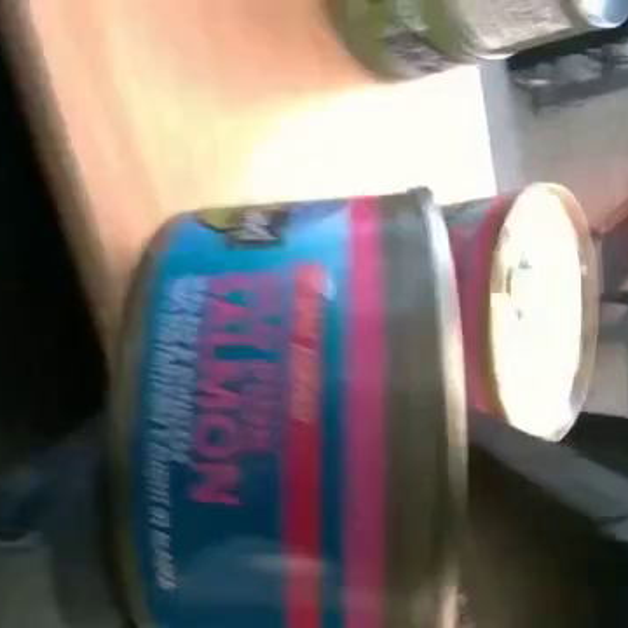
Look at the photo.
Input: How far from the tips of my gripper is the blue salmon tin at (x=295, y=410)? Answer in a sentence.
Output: The gap from the gripper tips to the blue salmon tin at (x=295, y=410) is around 0.035 m.
